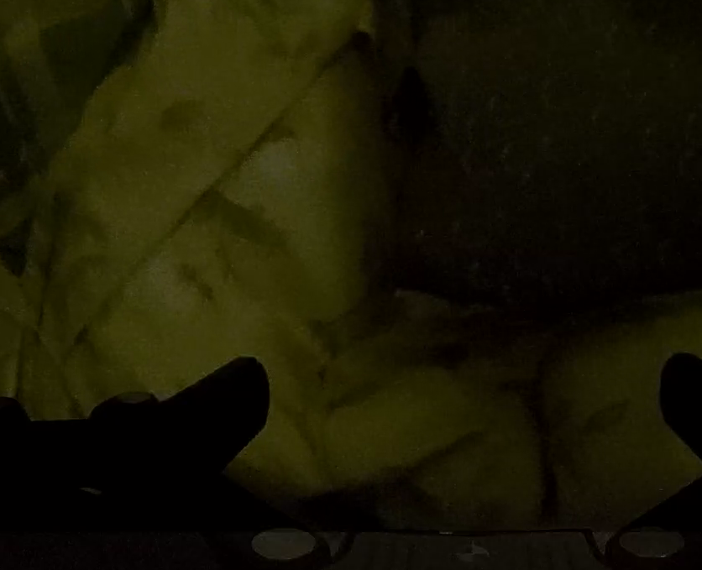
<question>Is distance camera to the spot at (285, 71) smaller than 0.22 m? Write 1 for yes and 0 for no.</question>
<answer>0</answer>
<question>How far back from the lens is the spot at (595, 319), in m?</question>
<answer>Around 0.256 m.</answer>
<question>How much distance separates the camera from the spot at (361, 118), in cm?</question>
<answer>31.5 cm from the camera.</answer>
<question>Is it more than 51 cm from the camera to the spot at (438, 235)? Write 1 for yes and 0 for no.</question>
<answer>0</answer>
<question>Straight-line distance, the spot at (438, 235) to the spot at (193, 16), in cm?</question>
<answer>The distance is about 22.8 cm.</answer>
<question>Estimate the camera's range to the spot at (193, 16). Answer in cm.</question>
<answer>The depth is 34.2 cm.</answer>
